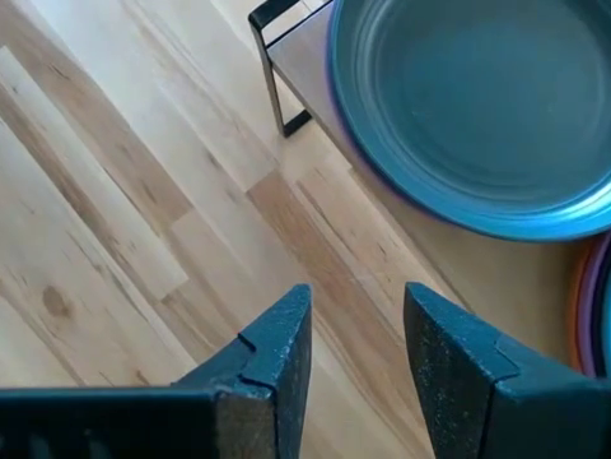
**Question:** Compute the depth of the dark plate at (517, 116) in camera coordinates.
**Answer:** approximately 0.217 meters

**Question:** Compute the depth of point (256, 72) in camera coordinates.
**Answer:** approximately 0.406 meters

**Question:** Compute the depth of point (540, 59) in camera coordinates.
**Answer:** approximately 0.221 meters

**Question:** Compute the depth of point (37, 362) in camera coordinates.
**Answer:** approximately 0.383 meters

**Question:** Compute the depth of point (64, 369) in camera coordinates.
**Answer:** approximately 0.383 meters

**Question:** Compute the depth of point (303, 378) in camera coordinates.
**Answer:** approximately 0.086 meters

